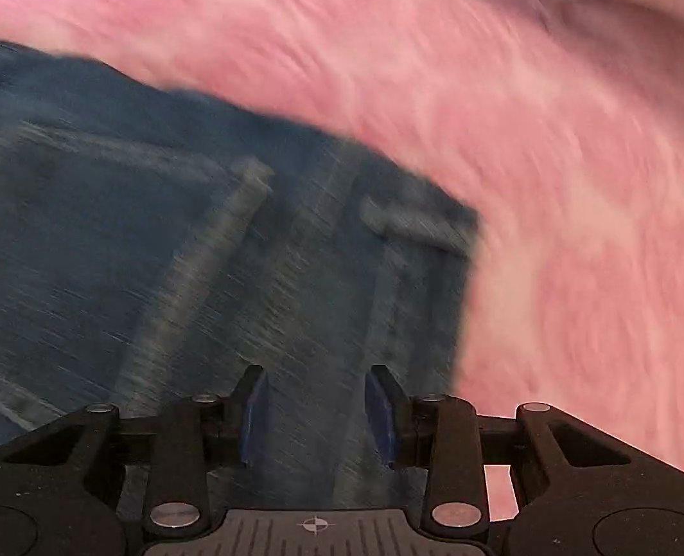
1. Tell me the distance from the camera to the point at (133,281). [cm] Return JSON.
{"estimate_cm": 21.2}
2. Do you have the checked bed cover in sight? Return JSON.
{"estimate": false}
